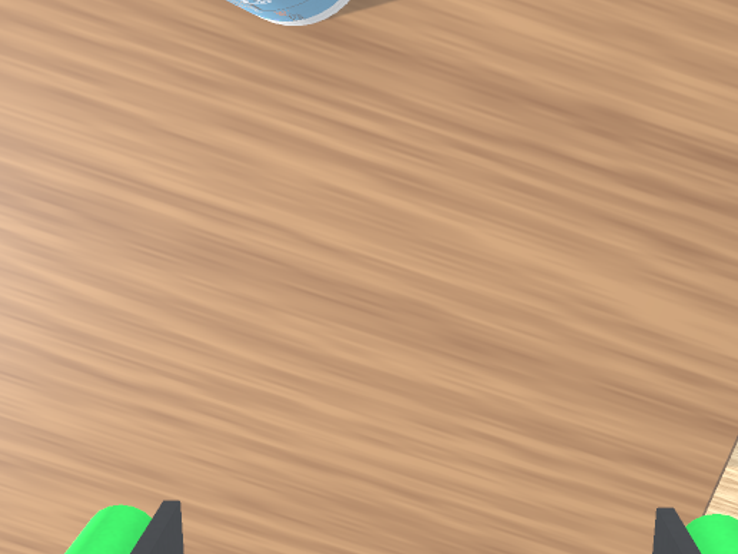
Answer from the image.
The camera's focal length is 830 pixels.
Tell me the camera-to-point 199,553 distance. 330 millimetres
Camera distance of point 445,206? 294 millimetres
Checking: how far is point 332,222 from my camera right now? 299 millimetres
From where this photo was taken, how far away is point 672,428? 302 millimetres
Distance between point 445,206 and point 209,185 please 85 millimetres
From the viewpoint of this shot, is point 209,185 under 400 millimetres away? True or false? True
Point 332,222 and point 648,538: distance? 170 millimetres
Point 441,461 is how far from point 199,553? 104 millimetres
